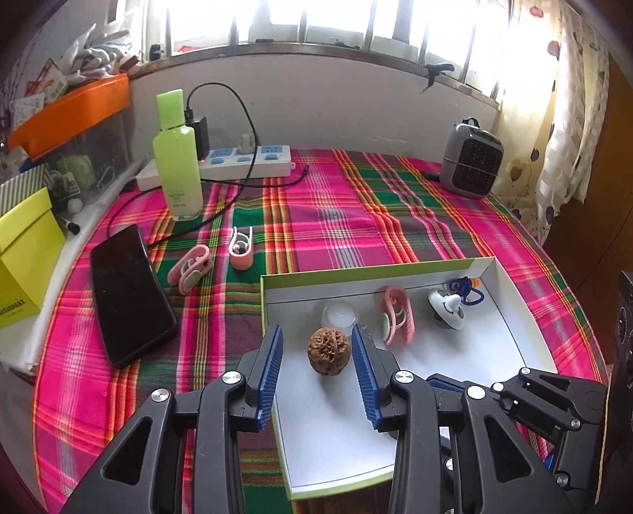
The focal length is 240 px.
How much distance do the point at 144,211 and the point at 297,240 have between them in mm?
228

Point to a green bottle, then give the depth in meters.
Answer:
(178, 158), 0.207 meters

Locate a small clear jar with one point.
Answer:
[339,316]

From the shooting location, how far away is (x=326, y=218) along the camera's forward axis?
27.5 centimetres

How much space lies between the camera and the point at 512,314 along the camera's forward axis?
18.9cm

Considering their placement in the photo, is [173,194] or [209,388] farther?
[173,194]

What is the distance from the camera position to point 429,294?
0.635ft

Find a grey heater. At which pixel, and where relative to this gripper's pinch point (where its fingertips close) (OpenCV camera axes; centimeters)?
(471, 160), offset (26.5, -22.0, 19.4)

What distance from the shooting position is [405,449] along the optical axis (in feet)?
0.156

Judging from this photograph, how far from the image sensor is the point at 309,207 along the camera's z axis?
287mm

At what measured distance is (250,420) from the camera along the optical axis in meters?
0.064

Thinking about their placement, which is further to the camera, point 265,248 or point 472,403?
point 265,248

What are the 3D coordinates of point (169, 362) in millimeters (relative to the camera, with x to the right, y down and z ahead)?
(-113, 72, 152)

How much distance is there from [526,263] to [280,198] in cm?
38.1

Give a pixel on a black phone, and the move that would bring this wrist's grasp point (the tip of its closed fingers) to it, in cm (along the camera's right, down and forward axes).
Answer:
(129, 293), offset (-17.0, -1.2, 4.2)

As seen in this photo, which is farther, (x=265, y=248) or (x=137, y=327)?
(x=265, y=248)

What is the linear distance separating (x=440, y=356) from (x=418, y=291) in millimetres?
67

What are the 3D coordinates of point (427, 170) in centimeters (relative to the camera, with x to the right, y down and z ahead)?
(22.6, -20.0, 43.2)

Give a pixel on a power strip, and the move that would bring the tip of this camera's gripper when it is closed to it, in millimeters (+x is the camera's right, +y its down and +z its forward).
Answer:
(245,160), offset (-104, -194, 193)

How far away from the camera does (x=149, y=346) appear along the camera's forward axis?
0.493ft

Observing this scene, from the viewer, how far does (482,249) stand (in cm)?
27.8

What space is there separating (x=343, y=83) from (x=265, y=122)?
0.188m

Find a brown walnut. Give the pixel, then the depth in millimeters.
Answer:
(329, 353), 144 millimeters
